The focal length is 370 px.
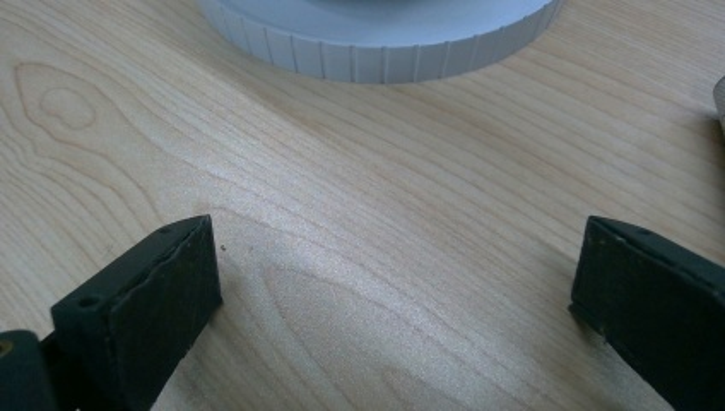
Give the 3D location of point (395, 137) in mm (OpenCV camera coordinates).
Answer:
(11, -21, 119)

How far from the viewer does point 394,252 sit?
0.10m

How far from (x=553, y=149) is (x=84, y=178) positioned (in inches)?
5.73

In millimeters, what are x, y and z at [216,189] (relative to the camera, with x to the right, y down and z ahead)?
(-44, -5, 111)

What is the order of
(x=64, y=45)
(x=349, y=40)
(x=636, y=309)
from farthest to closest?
(x=64, y=45), (x=349, y=40), (x=636, y=309)

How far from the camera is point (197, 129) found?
12.1 centimetres

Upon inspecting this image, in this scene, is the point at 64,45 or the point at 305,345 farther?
the point at 64,45

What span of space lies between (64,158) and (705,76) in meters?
0.22

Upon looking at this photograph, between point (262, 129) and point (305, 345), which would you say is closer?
point (305, 345)

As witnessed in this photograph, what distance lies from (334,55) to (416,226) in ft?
0.21

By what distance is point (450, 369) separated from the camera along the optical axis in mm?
88

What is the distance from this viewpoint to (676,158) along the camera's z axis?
0.12 metres

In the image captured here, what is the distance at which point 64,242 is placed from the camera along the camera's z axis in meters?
0.10

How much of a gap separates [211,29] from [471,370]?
0.484 ft

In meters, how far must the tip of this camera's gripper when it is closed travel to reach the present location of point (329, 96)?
0.05

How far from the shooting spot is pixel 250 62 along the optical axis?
0.14 metres

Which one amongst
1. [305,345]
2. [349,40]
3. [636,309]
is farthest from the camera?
[349,40]

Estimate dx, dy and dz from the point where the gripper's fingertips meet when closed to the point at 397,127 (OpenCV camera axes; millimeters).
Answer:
(3, -32, 9)

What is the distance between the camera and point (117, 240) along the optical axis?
4.08 inches

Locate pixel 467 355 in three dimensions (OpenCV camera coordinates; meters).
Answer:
(0.026, 0.036, 0.089)

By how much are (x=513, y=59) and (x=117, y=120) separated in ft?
0.46

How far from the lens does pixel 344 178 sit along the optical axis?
0.11m

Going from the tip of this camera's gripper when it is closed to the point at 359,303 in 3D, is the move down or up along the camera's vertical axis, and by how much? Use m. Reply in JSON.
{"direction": "down", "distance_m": 0.019}

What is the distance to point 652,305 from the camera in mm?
65

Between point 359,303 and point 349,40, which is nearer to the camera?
point 359,303

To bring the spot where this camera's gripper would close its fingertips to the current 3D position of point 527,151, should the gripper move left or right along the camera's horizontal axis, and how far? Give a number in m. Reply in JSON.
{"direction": "right", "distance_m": 0.043}

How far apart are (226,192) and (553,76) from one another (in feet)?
0.39
